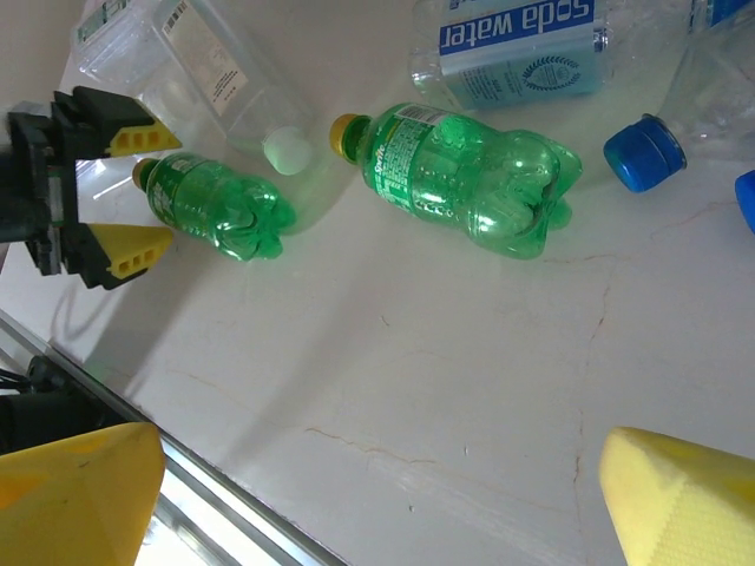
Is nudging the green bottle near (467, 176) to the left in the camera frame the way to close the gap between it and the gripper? yes
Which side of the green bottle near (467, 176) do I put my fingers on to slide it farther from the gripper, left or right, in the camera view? left
